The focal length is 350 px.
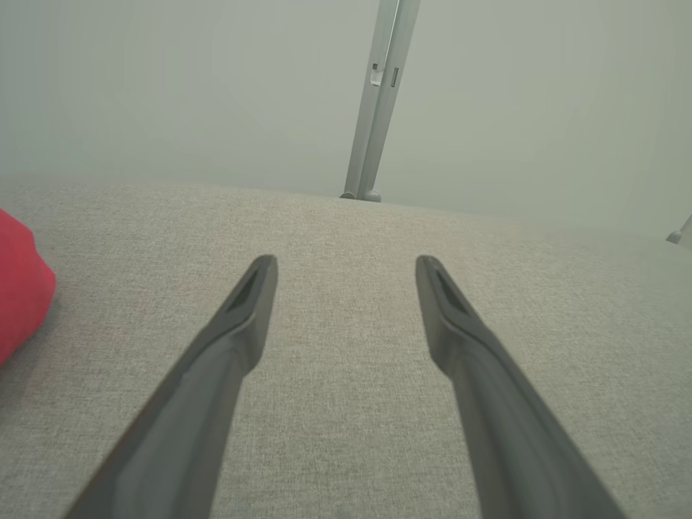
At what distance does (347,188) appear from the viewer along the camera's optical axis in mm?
792

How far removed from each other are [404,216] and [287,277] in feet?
0.648

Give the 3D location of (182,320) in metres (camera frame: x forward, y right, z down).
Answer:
(0.233, -0.108, 0.041)

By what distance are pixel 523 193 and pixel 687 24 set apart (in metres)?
0.463

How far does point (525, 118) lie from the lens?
765mm

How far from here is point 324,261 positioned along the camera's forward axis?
12.43 inches

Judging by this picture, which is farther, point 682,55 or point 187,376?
point 682,55

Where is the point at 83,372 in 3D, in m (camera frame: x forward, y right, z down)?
(0.192, -0.147, 0.064)

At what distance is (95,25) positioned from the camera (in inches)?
21.22

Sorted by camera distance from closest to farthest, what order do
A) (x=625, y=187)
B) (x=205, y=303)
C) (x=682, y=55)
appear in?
(x=205, y=303)
(x=682, y=55)
(x=625, y=187)

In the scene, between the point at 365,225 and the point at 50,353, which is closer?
the point at 50,353

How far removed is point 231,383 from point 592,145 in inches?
39.92

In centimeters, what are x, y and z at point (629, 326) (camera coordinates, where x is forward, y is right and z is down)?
(32.3, 25.9, 6.1)

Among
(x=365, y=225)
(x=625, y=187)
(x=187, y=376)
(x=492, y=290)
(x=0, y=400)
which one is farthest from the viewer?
(x=625, y=187)

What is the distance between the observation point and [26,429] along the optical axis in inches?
6.47

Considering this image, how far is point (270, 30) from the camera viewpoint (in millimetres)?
588

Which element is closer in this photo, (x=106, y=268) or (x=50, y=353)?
(x=50, y=353)

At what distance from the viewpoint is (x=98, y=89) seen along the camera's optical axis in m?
0.594

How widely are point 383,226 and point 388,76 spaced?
1.386 ft

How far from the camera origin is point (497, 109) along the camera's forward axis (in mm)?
744

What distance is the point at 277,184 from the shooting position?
2.481 feet

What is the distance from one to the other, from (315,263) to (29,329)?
19.6 cm

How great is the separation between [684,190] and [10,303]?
53.76 inches
